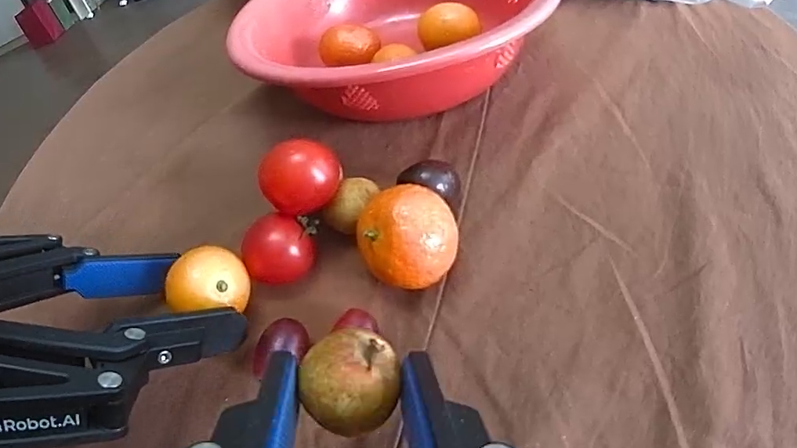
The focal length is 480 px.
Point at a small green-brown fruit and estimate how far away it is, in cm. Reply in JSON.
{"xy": [348, 381], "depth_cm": 11.0}
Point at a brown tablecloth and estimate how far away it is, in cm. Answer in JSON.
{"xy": [698, 266], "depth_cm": 15.8}
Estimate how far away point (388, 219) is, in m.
0.169
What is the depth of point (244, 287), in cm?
19.1
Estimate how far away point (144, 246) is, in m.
0.252
